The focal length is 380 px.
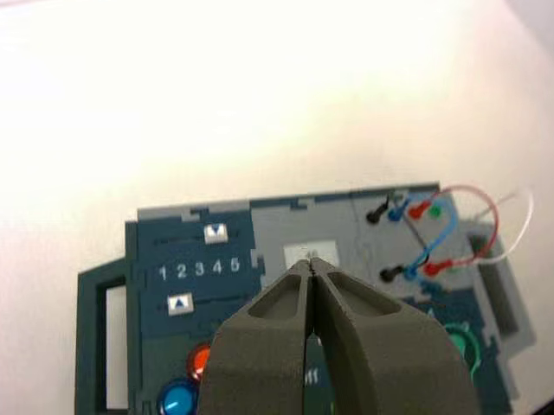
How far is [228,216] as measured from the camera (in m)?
0.34

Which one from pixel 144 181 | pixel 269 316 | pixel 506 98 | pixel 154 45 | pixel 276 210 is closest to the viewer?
pixel 269 316

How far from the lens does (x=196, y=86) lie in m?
0.49

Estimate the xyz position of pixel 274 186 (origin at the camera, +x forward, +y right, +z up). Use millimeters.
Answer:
(457, -2, 26)

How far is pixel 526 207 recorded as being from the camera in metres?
0.50

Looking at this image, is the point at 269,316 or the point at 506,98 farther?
the point at 506,98

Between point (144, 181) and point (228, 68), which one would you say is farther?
point (228, 68)

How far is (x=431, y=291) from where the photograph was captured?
1.120 feet

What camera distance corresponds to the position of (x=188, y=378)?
288 millimetres

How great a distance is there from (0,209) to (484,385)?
1.654 feet

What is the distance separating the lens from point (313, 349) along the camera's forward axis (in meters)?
0.31

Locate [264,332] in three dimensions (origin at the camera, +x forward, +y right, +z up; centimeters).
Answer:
(8.1, -0.3, -2.7)

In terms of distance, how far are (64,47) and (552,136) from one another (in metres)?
0.70

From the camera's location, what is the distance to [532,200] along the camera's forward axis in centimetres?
50.2

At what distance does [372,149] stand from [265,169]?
14.9 centimetres

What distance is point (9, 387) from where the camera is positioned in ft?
1.13

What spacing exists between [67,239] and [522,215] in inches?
21.93

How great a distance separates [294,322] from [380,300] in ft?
0.08

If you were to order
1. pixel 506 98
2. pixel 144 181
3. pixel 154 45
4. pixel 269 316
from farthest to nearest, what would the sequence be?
pixel 506 98 → pixel 154 45 → pixel 144 181 → pixel 269 316

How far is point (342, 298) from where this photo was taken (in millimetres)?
99

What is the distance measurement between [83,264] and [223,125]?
22.8 cm

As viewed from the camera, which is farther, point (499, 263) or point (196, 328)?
point (499, 263)

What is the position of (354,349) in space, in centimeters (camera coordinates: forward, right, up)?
(8.2, 1.7, -3.1)
